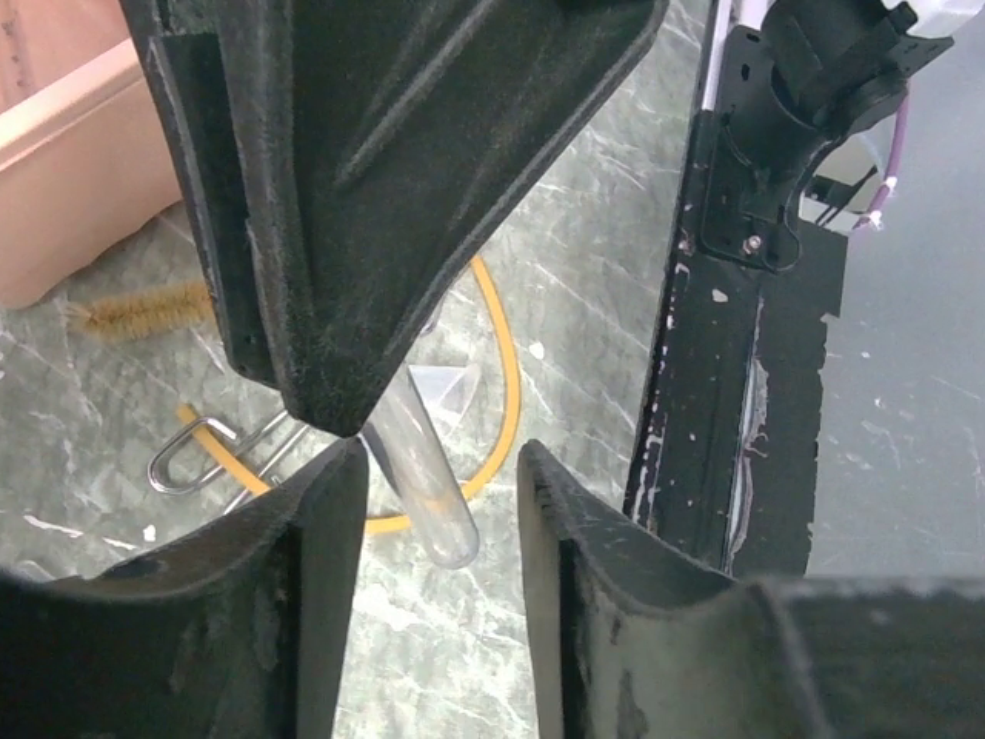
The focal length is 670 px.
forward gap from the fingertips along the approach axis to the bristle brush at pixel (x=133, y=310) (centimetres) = 18.5
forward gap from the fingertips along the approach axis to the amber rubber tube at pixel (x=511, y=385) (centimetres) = 17.0
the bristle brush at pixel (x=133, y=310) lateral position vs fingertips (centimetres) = left 18.9
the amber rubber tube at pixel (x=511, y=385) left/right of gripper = right
